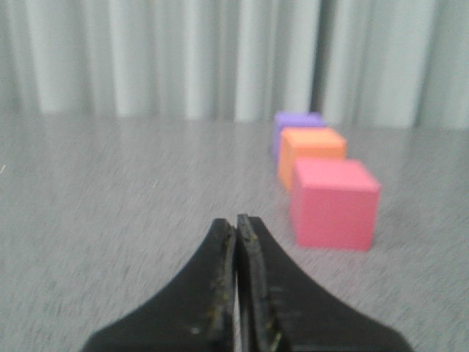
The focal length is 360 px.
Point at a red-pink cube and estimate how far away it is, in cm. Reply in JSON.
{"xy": [334, 201], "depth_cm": 28.9}
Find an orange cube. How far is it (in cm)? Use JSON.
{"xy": [303, 142], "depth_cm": 38.7}
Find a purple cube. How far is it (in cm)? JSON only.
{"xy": [286, 119], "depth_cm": 49.0}
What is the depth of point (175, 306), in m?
0.067
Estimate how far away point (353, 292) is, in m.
0.257
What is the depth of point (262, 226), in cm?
11.1
